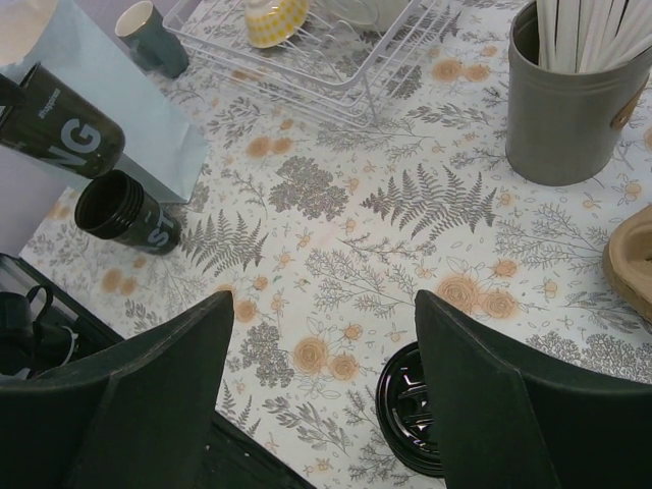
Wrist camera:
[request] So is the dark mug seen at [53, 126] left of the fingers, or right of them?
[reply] left
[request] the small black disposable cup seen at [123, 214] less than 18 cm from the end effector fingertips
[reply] nope
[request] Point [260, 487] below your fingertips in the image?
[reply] yep
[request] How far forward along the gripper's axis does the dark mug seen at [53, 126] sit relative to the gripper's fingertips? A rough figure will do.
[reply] approx. 9 in
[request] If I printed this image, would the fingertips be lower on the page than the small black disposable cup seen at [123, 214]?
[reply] yep
